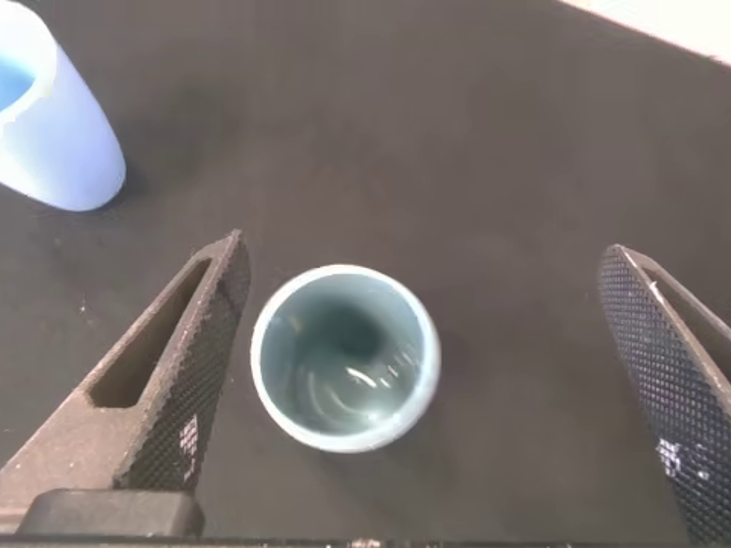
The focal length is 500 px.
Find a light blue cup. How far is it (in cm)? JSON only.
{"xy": [343, 343], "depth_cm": 28.6}
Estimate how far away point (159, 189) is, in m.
0.33
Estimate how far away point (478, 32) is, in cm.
37.8
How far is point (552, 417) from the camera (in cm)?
28.7
